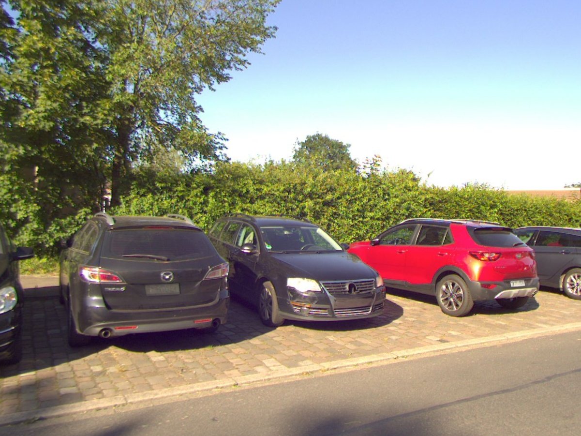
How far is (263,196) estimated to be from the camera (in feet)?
41.2

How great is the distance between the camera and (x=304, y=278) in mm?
6391

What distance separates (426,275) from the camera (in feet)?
26.7

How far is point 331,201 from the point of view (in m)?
13.7

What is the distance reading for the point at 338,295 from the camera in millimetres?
6197

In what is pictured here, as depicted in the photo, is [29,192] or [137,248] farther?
[29,192]

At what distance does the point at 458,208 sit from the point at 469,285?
31.8ft

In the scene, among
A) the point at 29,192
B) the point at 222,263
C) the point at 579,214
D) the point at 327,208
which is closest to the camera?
the point at 222,263

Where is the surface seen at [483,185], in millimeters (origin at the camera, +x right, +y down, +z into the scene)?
(7037, -1143, 17153)

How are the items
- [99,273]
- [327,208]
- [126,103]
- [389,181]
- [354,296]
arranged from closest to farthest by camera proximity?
1. [99,273]
2. [354,296]
3. [126,103]
4. [327,208]
5. [389,181]

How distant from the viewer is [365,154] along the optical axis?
14667 millimetres

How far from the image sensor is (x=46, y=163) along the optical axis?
34.3 feet

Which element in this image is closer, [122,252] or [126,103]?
[122,252]

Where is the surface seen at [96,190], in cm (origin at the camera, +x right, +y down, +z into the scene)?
(-488, -67, 1214)

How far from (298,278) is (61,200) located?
7.51m

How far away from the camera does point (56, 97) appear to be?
9.01 metres

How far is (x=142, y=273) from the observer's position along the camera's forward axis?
5051 millimetres

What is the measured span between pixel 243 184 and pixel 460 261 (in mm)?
6351

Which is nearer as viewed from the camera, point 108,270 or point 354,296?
point 108,270

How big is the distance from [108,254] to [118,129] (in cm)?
790

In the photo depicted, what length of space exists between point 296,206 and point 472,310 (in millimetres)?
6279

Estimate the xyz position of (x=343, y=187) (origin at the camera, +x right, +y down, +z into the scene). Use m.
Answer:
(1.55, -0.85, 13.82)

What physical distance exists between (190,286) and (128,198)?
21.7 feet
